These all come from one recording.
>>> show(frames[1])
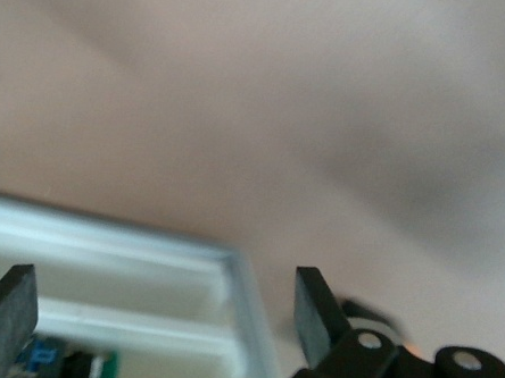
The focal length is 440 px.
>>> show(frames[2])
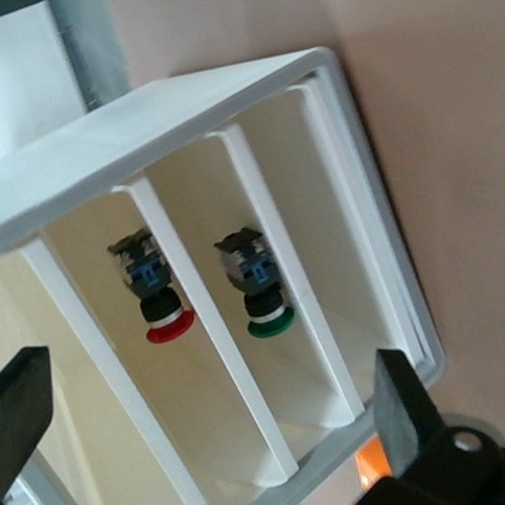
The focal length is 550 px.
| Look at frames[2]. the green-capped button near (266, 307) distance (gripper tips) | 25 cm. |
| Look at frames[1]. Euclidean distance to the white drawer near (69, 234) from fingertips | 21 cm. |
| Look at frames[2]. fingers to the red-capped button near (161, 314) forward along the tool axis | 23 cm. |
